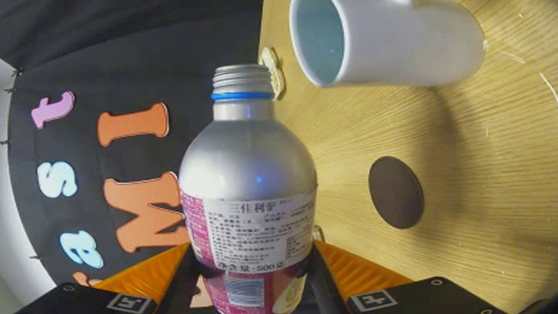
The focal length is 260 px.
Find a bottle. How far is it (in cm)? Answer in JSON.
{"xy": [246, 167], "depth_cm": 10.0}
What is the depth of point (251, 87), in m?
0.108
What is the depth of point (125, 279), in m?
0.096
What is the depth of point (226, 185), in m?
0.100
